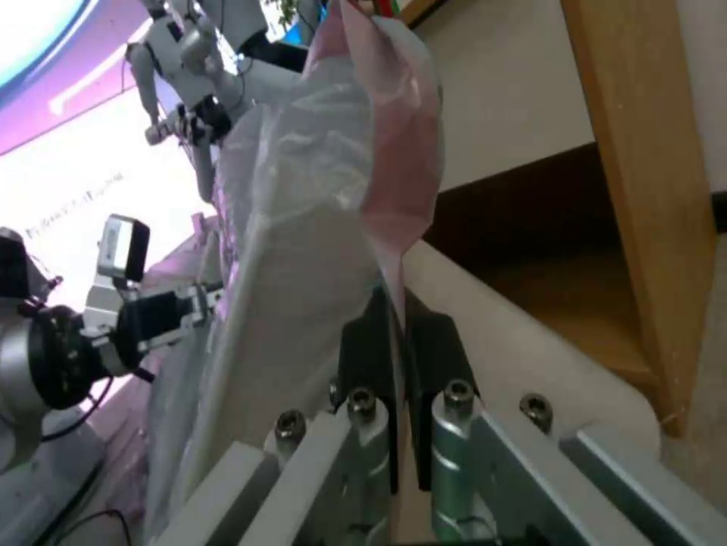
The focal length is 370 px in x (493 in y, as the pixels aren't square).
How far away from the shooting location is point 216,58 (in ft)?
4.307

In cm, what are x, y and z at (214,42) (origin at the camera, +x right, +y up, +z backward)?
(-52.9, 61.5, -128.2)

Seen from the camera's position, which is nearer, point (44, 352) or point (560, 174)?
point (44, 352)

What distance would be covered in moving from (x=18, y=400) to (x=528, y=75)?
0.483m

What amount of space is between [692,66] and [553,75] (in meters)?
0.354

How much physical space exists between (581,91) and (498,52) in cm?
8.1

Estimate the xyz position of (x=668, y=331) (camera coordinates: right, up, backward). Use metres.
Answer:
(0.357, -0.049, -0.426)

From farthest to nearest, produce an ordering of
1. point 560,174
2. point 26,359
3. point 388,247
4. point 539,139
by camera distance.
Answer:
1. point 560,174
2. point 539,139
3. point 26,359
4. point 388,247

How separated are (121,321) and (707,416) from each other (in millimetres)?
609

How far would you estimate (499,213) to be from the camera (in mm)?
836

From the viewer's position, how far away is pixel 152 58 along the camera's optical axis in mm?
1566

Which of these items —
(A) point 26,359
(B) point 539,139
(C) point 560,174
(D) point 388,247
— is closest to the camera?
(D) point 388,247

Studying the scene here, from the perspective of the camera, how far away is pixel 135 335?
0.300 metres

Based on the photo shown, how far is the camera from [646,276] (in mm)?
395

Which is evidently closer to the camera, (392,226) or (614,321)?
(392,226)

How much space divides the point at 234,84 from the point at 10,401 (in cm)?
126.2

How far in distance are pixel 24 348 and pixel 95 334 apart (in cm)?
4.5

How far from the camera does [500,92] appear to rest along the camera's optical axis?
38.1 centimetres

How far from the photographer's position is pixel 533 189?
2.484 feet

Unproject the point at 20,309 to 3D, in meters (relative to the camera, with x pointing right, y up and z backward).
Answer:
(-0.278, -0.021, -0.292)

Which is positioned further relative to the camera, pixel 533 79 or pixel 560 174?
pixel 560 174

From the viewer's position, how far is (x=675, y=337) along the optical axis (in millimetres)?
438

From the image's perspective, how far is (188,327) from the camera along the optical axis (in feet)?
1.039
